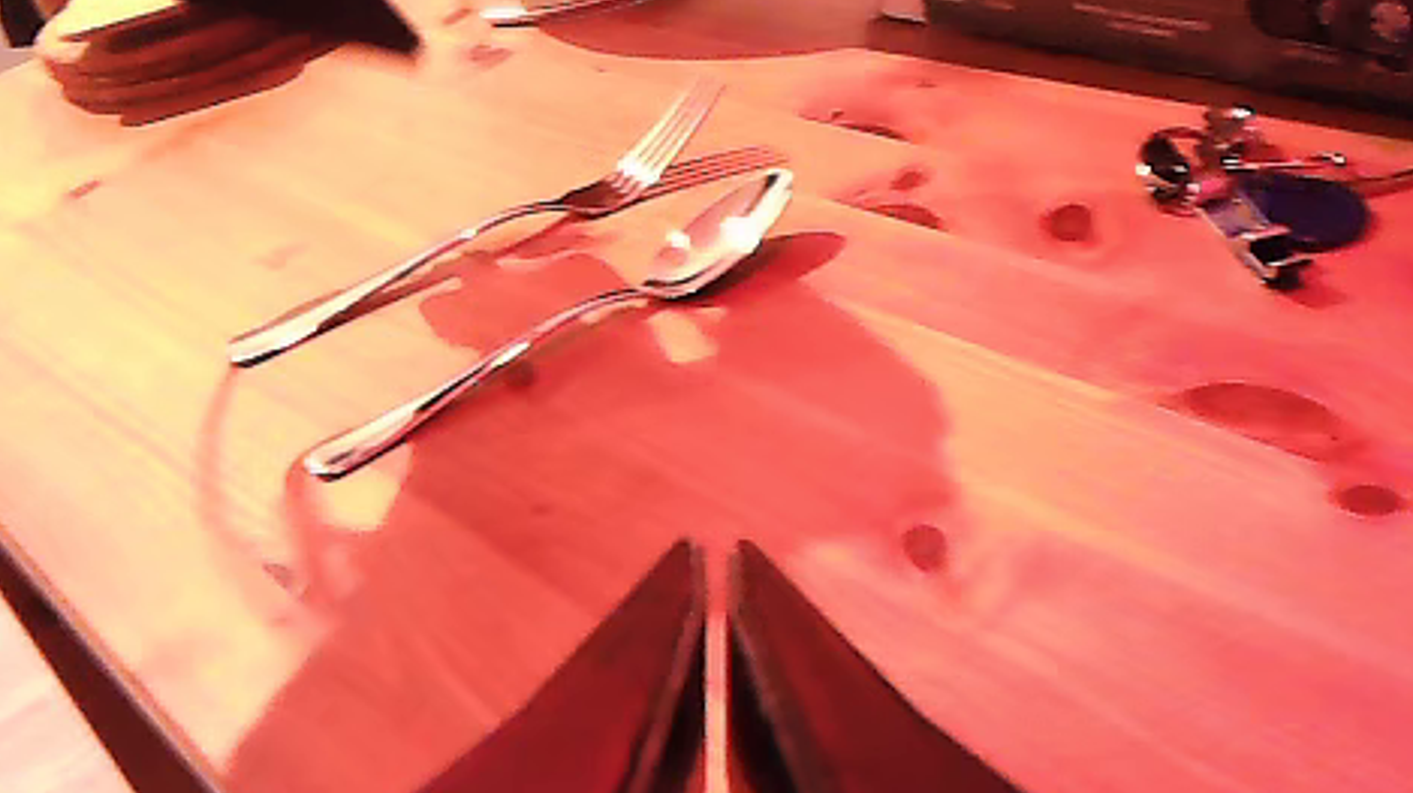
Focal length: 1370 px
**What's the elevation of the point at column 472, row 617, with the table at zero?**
Approximately 0.0 inches.

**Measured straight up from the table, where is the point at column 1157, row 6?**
Approximately 1.1 inches.

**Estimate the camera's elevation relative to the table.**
Approximately 9.8 inches.

